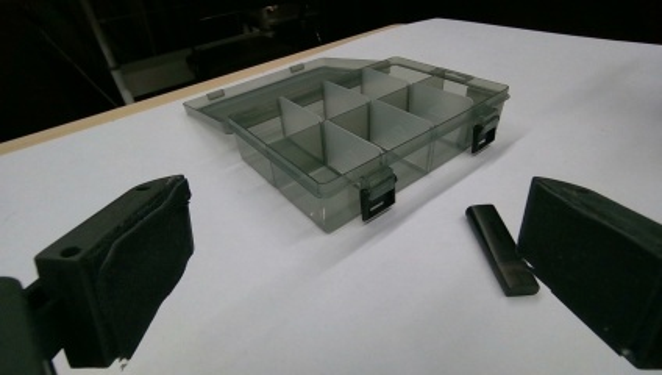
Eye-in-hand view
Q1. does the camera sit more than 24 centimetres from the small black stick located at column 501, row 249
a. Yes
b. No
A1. b

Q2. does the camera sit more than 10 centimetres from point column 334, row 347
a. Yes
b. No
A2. a

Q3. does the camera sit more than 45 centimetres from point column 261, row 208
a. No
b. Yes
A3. a

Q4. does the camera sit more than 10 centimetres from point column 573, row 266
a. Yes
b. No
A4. b

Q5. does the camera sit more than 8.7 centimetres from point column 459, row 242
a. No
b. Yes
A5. b

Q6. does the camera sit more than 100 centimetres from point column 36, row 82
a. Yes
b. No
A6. a

